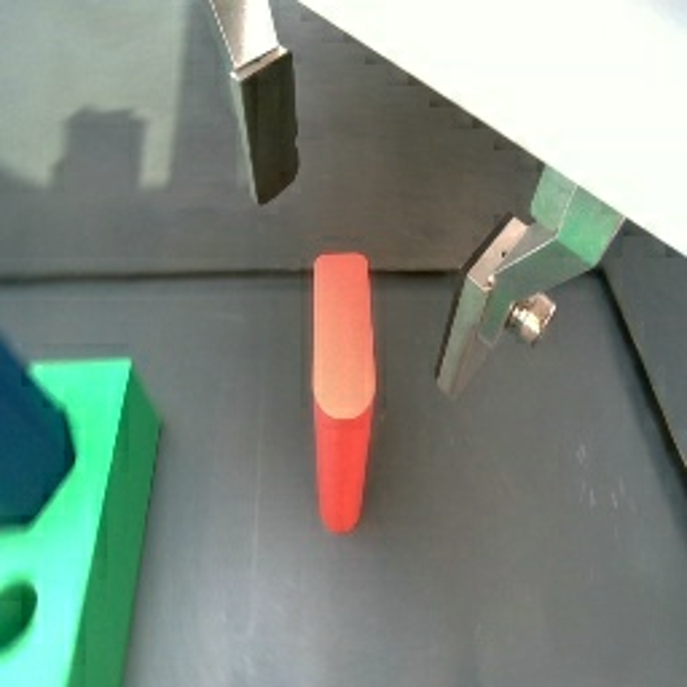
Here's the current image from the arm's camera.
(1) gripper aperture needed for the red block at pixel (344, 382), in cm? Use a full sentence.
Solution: The estimated width of the red block at pixel (344, 382) is 2.2cm.
